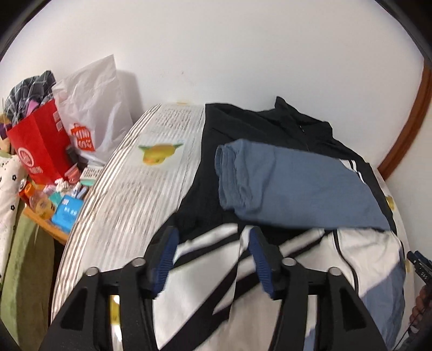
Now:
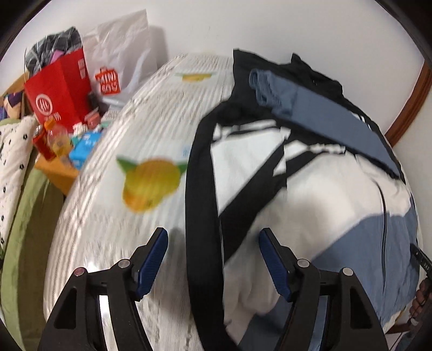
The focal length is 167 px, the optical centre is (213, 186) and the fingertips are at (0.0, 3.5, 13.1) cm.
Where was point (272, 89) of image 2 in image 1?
[238, 177]
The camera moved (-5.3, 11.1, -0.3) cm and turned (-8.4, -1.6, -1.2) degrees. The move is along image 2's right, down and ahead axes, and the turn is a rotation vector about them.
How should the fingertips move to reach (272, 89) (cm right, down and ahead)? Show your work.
In image 1: (238, 177)
Lens distortion: too large to triangulate
Estimated depth ≈ 22.1 cm
Right of the camera ≈ 9.4 cm
Down from the camera ≈ -15.5 cm
Offset = (right, down, depth) - fingertips = (9.4, -15.5, 22.1) - (0.0, 3.5, 13.1) = (9.4, -19.0, 9.0) cm
Would the fingertips close on that exact spot? no
